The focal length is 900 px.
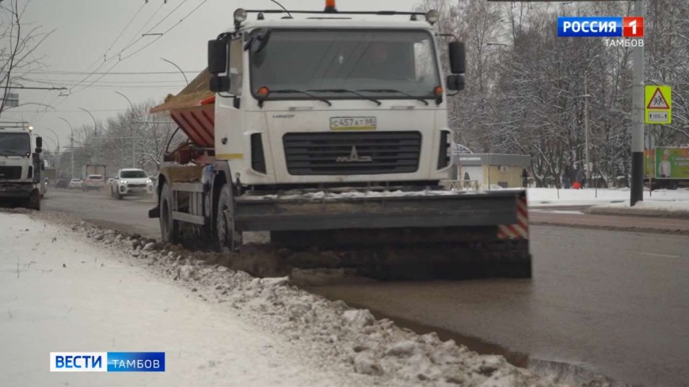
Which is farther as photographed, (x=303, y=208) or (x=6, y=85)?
(x=6, y=85)

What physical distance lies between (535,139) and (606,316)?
54439mm

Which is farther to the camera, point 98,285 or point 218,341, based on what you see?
point 98,285

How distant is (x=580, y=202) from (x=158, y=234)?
2213 cm

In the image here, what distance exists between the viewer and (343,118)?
33.7ft

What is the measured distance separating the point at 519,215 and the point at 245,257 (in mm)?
3078

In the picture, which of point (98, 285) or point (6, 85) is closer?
point (98, 285)

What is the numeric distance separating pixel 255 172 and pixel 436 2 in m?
51.3

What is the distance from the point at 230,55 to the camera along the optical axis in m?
11.0

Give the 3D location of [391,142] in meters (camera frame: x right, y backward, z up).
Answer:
(0.55, -10.53, 0.60)

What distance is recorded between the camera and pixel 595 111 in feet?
191

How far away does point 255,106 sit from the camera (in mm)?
10352

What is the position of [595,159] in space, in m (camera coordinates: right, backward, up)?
(16.86, -60.47, 2.28)

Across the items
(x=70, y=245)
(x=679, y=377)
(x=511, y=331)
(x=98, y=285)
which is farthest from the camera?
(x=70, y=245)

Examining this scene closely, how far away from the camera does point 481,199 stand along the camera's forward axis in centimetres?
988

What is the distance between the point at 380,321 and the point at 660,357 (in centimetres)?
208

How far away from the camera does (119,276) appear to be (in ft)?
31.6

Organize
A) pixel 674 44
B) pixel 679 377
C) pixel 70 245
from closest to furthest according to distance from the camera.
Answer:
pixel 679 377, pixel 70 245, pixel 674 44

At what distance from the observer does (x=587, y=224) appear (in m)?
19.7

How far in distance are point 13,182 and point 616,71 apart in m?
41.3

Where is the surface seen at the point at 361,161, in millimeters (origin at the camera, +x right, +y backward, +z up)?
(197, -10430, 366)

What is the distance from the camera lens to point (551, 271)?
10.6m

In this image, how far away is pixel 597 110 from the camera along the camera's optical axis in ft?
192
